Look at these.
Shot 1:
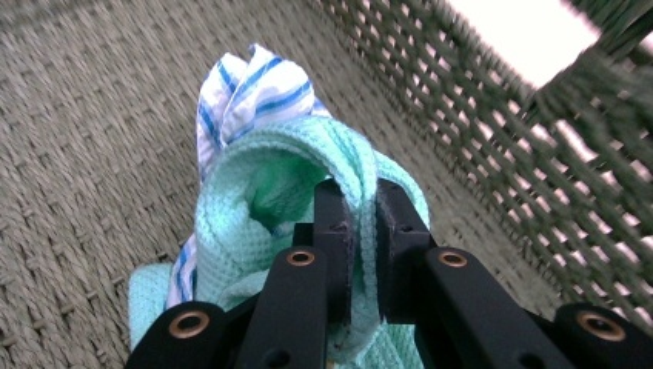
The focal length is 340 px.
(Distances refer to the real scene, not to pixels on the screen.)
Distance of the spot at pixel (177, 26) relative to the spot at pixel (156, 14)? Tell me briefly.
Best guess: 1.6 centimeters.
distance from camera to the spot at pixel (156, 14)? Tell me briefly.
It's about 20.0 centimeters away.
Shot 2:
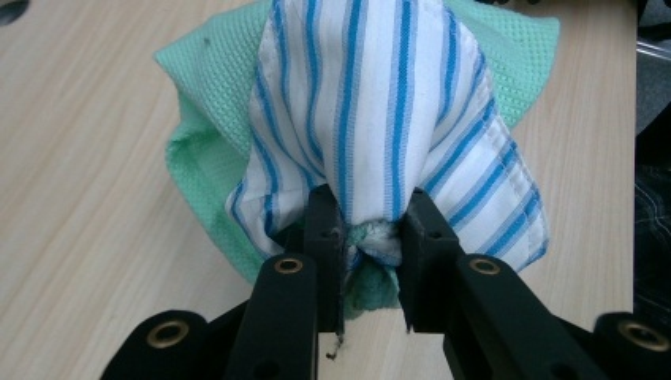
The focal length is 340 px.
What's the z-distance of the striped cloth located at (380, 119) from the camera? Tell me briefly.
8.3 centimeters from the camera.
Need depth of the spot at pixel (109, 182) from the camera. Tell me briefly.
I'd estimate 23.1 centimeters.
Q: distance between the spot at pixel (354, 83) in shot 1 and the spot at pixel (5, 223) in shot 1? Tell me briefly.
Estimated: 18.6 centimeters.
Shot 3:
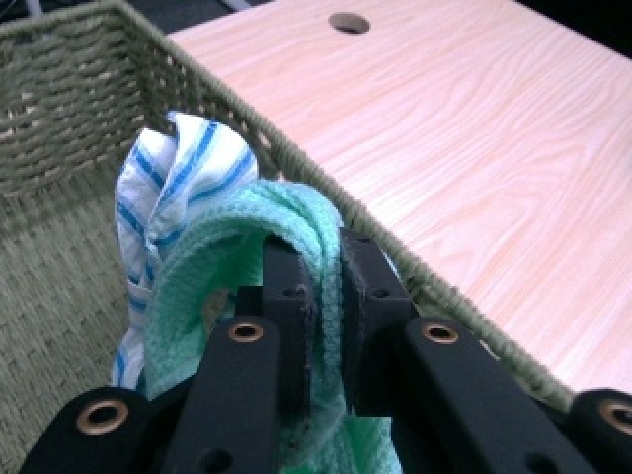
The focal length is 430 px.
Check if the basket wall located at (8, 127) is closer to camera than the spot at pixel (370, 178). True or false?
True
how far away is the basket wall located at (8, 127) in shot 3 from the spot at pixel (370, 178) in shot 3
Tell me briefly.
Around 26.0 centimeters, point to point.
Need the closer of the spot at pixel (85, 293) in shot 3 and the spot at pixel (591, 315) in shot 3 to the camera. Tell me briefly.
Going with the spot at pixel (85, 293) in shot 3.
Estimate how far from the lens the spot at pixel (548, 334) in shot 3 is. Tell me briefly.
Depth: 30.4 centimeters.
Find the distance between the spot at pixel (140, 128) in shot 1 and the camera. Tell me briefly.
17.4 centimeters from the camera.
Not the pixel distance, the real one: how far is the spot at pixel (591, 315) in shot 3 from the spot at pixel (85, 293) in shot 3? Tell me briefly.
Around 34.4 centimeters, point to point.
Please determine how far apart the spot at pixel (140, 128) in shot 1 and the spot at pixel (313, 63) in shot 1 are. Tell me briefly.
Roughly 10.2 centimeters.
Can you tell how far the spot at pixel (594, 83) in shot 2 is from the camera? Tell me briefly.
27.8 centimeters, roughly.
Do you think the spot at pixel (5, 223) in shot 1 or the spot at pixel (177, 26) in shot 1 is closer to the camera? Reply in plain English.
The spot at pixel (5, 223) in shot 1, by the look of it.
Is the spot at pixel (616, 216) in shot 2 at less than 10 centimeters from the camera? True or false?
False
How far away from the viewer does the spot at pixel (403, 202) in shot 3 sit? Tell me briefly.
Estimated at 35.1 centimeters.
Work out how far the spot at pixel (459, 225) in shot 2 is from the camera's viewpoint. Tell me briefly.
It's roughly 9.8 centimeters from the lens.
